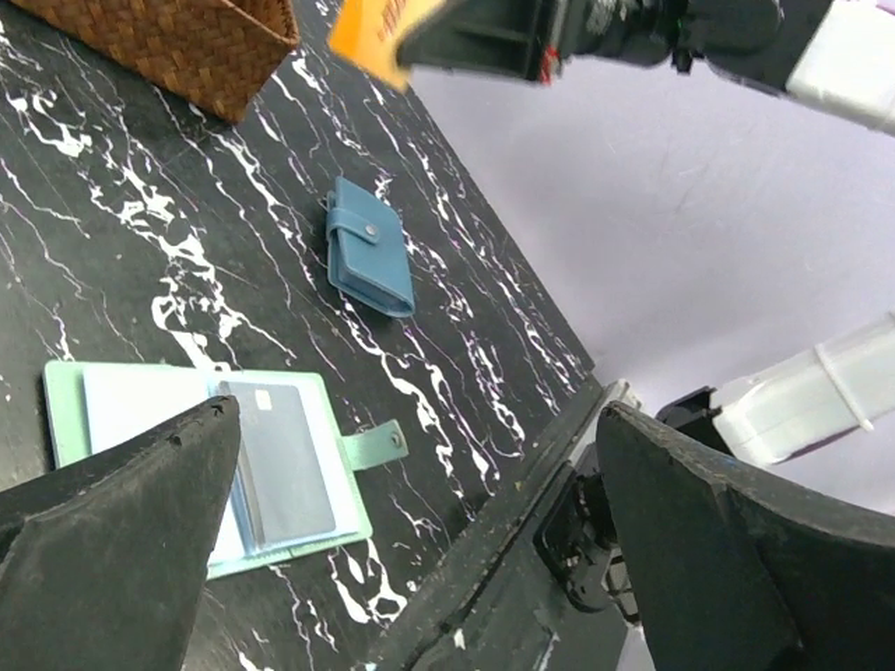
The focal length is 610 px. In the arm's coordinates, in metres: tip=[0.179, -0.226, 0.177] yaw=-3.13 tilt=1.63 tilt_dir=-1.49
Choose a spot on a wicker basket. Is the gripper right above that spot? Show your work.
Wicker basket: pixel (207, 48)
Going straight down, the gripper lands at: (112, 601)
Error right in the image ≈ -0.082 m, after correcting for the viewing angle (in raw pixels, the point is right of the landing spot)
Error up in the image ≈ 0.320 m
Image right, in the arm's axes = (cos(yaw), sin(yaw)) = (cos(-3.13), sin(-3.13)) = (-1.000, -0.012)
Image up, in the arm's axes = (-sin(yaw), cos(yaw)) = (0.012, -1.000)
Move = error right × image right + error up × image up = -0.082 × (-1.000, -0.012) + 0.320 × (0.012, -1.000) = (0.086, -0.319) m
Target = tip + move = (0.179, -0.226) + (0.086, -0.319) = (0.265, -0.545) m
Length of the move = √(0.086² + (-0.319)²) = 0.330 m
Lined up (within 0.02 m)? 0.330 ≥ 0.02, so no
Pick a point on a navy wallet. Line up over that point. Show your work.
Navy wallet: pixel (364, 227)
Going straight down, the gripper lands at: (112, 601)
Error right in the image ≈ 0.074 m
Error up in the image ≈ 0.300 m
Image right, in the arm's axes = (cos(yaw), sin(yaw)) = (cos(-3.13), sin(-3.13)) = (-1.000, -0.012)
Image up, in the arm's axes = (-sin(yaw), cos(yaw)) = (0.012, -1.000)
Move = error right × image right + error up × image up = 0.074 × (-1.000, -0.012) + 0.300 × (0.012, -1.000) = (-0.070, -0.301) m
Target = tip + move = (0.179, -0.226) + (-0.070, -0.301) = (0.109, -0.527) m
Length of the move = √((-0.070)² + (-0.301)²) = 0.309 m
Lined up before moving (within 0.02 m)? 0.309 ≥ 0.02, so no
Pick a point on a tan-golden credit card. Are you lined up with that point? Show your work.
Tan-golden credit card: pixel (372, 27)
Going straight down, the gripper lands at: (112, 601)
Error right in the image ≈ -0.024 m, after correcting for the viewing angle (in raw pixels, the point is right of the landing spot)
Error up in the image ≈ 0.262 m
Image right, in the arm's axes = (cos(yaw), sin(yaw)) = (cos(-3.13), sin(-3.13)) = (-1.000, -0.012)
Image up, in the arm's axes = (-sin(yaw), cos(yaw)) = (0.012, -1.000)
Move = error right × image right + error up × image up = -0.024 × (-1.000, -0.012) + 0.262 × (0.012, -1.000) = (0.027, -0.262) m
Target = tip + move = (0.179, -0.226) + (0.027, -0.262) = (0.206, -0.488) m
Length of the move = √(0.027² + (-0.262)²) = 0.263 m
Lined up (within 0.02 m)? 0.263 ≥ 0.02, so no
